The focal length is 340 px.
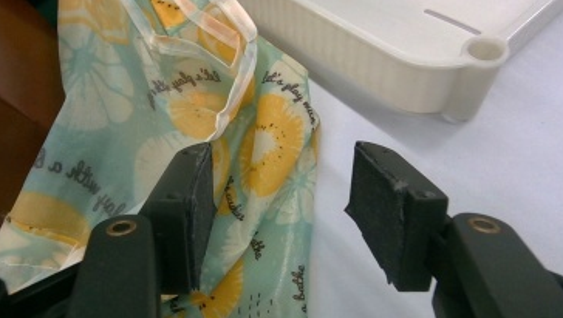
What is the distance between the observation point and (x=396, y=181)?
81mm

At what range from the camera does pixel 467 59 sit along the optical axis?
5.28 inches

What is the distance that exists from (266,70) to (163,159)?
73 millimetres

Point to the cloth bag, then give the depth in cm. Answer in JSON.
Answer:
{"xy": [246, 128], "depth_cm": 15.5}

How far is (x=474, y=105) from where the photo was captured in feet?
0.506

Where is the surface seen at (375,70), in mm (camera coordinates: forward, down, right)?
(164, -43, 45)

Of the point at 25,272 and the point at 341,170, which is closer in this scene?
the point at 25,272

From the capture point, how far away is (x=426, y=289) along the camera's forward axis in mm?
81

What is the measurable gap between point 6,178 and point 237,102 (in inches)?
3.22

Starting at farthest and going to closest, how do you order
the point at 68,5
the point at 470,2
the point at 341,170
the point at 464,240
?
1. the point at 470,2
2. the point at 341,170
3. the point at 68,5
4. the point at 464,240

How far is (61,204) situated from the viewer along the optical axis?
0.089 metres

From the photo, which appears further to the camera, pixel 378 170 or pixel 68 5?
pixel 68 5

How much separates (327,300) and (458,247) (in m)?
0.077

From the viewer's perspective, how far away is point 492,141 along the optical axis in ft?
0.515

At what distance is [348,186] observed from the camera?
6.19 inches

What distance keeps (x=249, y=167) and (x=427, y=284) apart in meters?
0.091

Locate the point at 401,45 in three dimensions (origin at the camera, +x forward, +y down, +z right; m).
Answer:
(0.192, -0.064, 0.067)

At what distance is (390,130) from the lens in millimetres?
170
